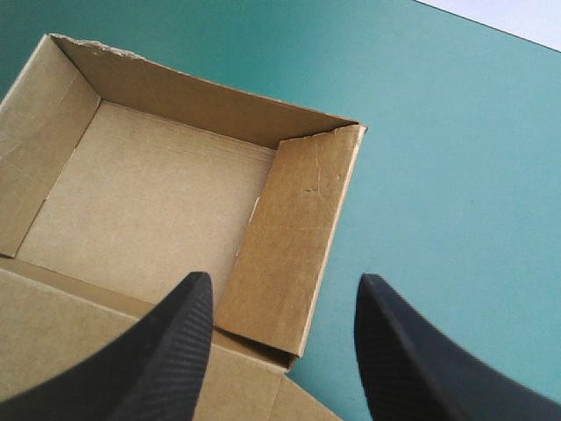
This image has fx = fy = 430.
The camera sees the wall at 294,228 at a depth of 0.353 m.
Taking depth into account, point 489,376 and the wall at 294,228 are 0.280 m apart.
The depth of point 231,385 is 0.290 m.
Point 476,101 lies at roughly 0.474 m from the camera.
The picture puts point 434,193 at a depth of 0.439 m.
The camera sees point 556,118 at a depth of 0.468 m.
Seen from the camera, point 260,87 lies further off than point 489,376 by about 0.411 m.
